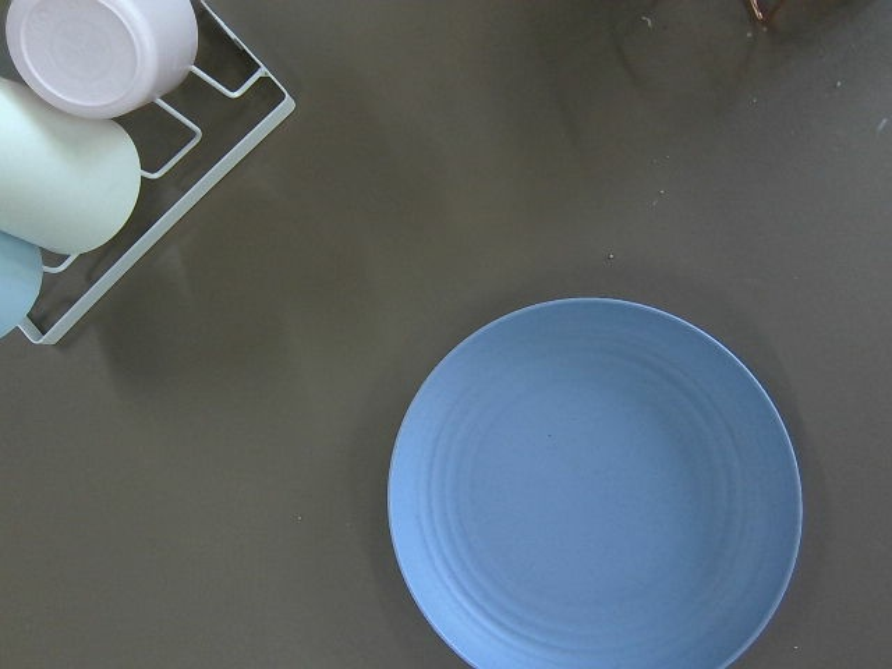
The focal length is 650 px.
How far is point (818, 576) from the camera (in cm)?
37.1
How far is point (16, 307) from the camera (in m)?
0.33
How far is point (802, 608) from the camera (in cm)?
37.1
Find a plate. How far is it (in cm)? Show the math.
Location: (595, 494)
Edges: (389, 483), (799, 483)
Span in pixels = 799 - 389 = 410 px
Real span: about 23.0 cm
Depth = focal length * real span / span in pixels = 650 * 23.0 / 410 = 36.5 cm
